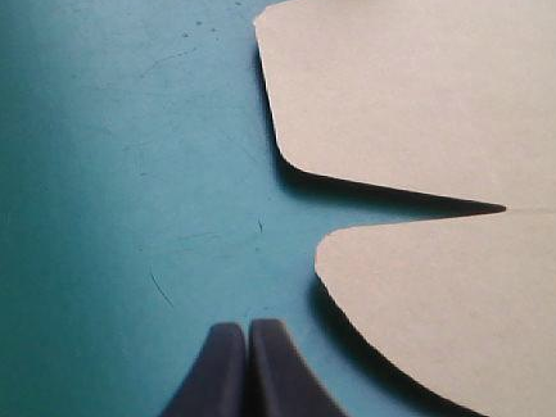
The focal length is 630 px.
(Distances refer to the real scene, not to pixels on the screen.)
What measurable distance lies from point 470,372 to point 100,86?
23.2 cm

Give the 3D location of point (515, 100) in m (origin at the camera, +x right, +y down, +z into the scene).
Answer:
(0.126, -0.058, 0.348)

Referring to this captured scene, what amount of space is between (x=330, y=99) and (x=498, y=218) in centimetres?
10.6

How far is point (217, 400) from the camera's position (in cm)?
8.8

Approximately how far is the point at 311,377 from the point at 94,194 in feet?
0.748

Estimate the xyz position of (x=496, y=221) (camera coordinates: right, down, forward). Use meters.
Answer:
(0.100, 0.006, 0.301)

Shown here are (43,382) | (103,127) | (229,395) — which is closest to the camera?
(229,395)

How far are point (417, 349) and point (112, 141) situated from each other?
0.177 meters

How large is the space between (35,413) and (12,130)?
151 millimetres

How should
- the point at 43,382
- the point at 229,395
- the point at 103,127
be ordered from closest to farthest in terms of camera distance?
the point at 229,395
the point at 43,382
the point at 103,127

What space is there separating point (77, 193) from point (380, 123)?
158 mm

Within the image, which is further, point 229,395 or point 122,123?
point 122,123

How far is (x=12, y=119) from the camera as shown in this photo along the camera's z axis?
325 mm

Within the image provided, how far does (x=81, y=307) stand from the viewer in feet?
0.873

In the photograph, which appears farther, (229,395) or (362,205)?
(362,205)

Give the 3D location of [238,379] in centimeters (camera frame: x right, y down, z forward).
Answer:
(-0.6, 2.5, 9.4)

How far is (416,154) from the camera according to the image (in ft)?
1.060

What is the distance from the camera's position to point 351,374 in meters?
0.256

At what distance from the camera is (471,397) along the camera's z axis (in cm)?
25.3

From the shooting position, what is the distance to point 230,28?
0.374 meters

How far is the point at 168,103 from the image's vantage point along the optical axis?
0.337 metres

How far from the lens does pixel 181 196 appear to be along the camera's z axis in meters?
0.302

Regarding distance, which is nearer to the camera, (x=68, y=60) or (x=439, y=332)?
(x=439, y=332)
